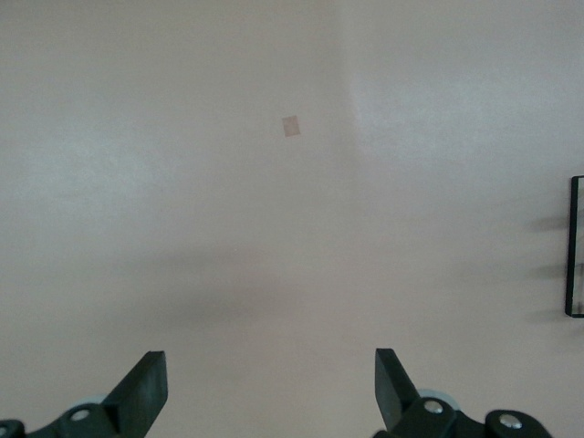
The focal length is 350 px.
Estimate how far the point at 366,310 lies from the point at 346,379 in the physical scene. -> 5.0 in
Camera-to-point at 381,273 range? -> 22.8 in
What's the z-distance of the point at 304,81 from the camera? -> 21.7 in
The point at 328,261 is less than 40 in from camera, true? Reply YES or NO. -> YES
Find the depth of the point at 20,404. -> 25.1 in
